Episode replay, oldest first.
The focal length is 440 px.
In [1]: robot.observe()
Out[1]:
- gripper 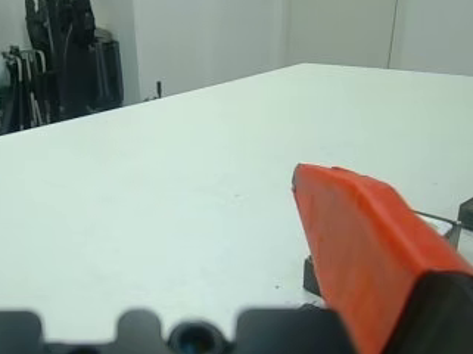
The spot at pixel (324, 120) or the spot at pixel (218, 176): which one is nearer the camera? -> the spot at pixel (218, 176)
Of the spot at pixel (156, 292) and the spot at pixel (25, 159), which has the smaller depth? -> the spot at pixel (156, 292)
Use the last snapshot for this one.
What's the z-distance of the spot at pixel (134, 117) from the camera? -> approx. 68.9 cm
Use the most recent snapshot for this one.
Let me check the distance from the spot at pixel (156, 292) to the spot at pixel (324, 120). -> approx. 46.5 cm
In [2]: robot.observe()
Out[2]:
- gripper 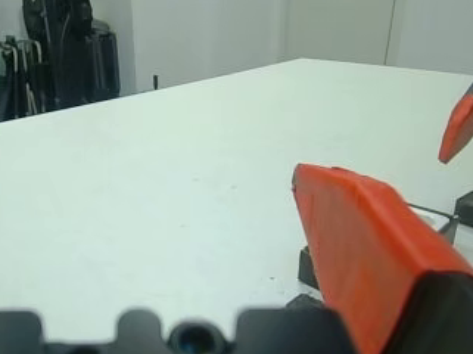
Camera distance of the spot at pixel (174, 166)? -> approx. 46.2 cm
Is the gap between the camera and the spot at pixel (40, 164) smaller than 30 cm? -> nope
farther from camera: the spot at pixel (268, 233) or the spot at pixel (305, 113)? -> the spot at pixel (305, 113)
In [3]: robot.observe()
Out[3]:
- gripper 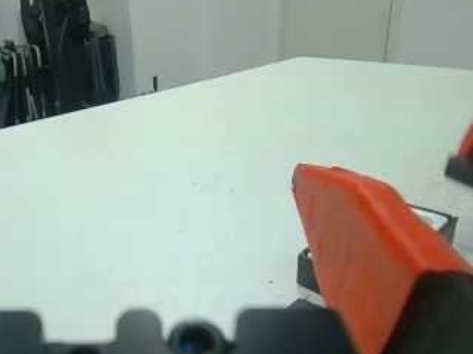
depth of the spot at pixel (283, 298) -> approx. 27.5 cm
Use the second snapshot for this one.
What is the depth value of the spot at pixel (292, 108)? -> approx. 70.5 cm
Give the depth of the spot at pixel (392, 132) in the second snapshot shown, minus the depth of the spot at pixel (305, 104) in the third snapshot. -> -12.6 cm
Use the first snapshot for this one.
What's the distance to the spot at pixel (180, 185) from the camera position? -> approx. 44.4 cm
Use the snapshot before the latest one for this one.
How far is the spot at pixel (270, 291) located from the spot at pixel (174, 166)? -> approx. 22.0 cm
